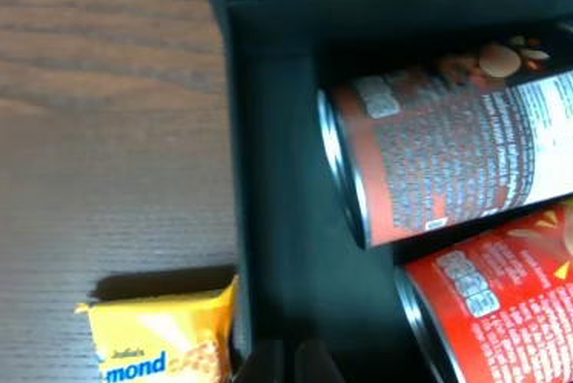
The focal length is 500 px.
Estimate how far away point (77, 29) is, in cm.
23.4
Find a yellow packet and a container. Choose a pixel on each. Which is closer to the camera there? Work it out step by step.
Yellow packet: pixel (162, 334), depth ≈ 21.6 cm
Container: pixel (492, 129), depth ≈ 17.1 cm
Comparison: 17.1 < 21.6
Answer: container
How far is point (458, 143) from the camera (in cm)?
17.0
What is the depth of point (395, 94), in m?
0.175
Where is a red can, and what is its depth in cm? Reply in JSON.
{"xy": [567, 291], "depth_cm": 17.7}
